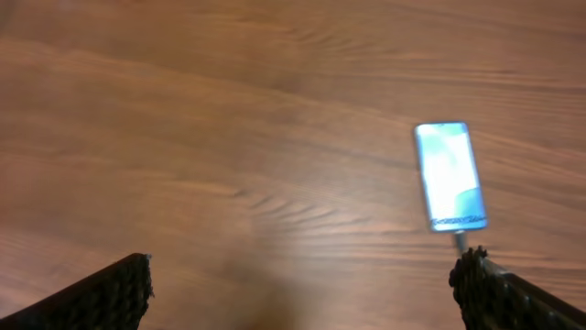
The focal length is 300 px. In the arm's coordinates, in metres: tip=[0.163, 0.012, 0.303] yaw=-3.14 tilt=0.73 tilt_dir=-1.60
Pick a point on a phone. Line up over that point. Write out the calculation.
Phone: pixel (456, 212)
Where the gripper would land: (285, 253)
Gap right in the image ≈ 0.237 m
Gap up in the image ≈ 0.058 m
Image right, in the arm's axes = (cos(yaw), sin(yaw)) = (cos(-3.14), sin(-3.14)) = (-1.000, -0.002)
Image up, in the arm's axes = (-sin(yaw), cos(yaw)) = (0.002, -1.000)
Move = gap right · image right + gap up · image up = 0.237 · (-1.000, -0.002) + 0.058 · (0.002, -1.000) = (-0.237, -0.058) m
Goal = tip + move = (0.163, 0.012) + (-0.237, -0.058) = (-0.074, -0.046) m
Length of the move = √((-0.237)² + (-0.058)²) = 0.244 m
Lined up to begin with (within 0.02 m)? 0.244 ≥ 0.02, so no
